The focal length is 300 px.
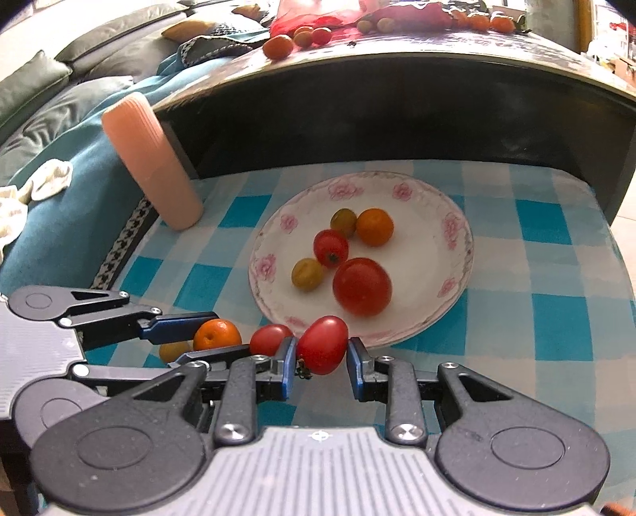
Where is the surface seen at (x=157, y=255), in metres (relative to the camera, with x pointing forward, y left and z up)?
(0.342, 0.210, 0.028)

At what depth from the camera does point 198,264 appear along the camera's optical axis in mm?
313

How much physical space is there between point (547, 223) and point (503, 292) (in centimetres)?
10.0

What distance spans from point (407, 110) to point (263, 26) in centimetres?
145.1

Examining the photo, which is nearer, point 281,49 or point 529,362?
point 529,362

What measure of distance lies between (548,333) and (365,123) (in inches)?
10.61

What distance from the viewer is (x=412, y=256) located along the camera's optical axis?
0.780 feet

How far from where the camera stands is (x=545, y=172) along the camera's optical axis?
0.25 m

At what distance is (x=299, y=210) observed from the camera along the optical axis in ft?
0.93

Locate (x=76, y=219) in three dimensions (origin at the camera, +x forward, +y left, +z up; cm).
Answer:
(26.3, 29.3, 6.9)

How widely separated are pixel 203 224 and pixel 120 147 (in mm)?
149

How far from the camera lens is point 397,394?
73 millimetres

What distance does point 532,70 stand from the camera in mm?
165

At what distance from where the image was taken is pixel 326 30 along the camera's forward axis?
0.957 feet

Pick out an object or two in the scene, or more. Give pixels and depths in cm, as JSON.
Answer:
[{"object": "ribbed peach-coloured cylinder", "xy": [153, 163], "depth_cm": 27.6}, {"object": "large red tomato", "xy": [362, 286], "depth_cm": 19.7}, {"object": "oval red cherry tomato", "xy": [323, 344], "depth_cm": 13.7}, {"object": "smaller red tomato", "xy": [331, 246], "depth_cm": 23.7}]

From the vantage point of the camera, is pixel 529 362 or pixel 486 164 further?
pixel 486 164

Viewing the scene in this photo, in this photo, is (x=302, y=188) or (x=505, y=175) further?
(x=302, y=188)

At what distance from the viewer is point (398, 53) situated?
8.01 inches
